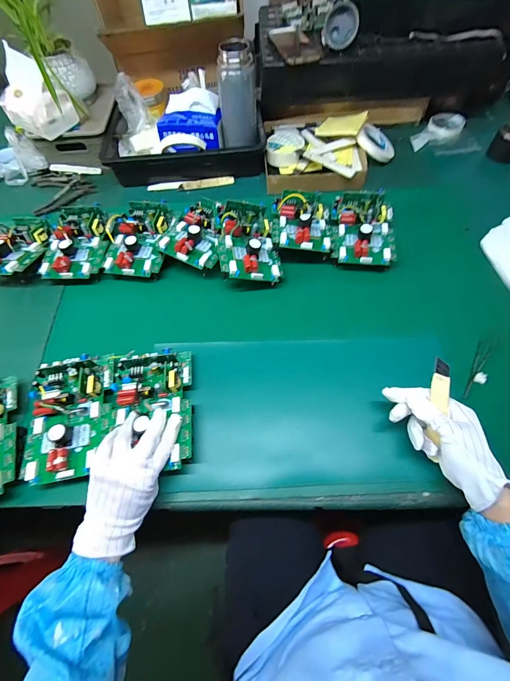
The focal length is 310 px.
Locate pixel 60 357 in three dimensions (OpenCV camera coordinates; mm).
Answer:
(-347, 30, 554)

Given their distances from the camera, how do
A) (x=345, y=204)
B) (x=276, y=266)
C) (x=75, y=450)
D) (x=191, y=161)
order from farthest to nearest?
(x=191, y=161) > (x=345, y=204) > (x=276, y=266) > (x=75, y=450)

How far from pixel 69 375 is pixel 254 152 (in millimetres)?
595

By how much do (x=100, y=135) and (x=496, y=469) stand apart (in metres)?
0.963

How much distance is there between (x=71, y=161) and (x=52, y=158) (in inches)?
1.80

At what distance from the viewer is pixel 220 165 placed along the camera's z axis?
0.725m

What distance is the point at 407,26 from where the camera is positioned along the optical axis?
69.0 cm

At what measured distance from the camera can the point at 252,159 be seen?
707 mm

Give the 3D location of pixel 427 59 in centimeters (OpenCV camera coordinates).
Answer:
(40.1, -65.2, 72.1)

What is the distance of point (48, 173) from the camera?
30.45 inches

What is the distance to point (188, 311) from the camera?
0.653 m

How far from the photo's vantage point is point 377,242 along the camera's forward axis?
575mm

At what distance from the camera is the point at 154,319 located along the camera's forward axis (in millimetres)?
646

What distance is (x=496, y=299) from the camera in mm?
542

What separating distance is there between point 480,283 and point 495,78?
0.597 metres

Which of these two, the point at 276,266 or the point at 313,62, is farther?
the point at 313,62

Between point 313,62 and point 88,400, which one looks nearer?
point 88,400

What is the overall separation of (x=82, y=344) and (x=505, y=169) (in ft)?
3.244

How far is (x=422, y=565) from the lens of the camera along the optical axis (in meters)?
0.542

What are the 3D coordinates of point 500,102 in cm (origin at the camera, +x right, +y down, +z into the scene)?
(65.8, -63.8, 83.2)

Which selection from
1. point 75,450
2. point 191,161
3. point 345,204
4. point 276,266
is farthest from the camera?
point 191,161

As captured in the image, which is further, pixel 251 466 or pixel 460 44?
pixel 460 44

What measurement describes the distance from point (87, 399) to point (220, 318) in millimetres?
297
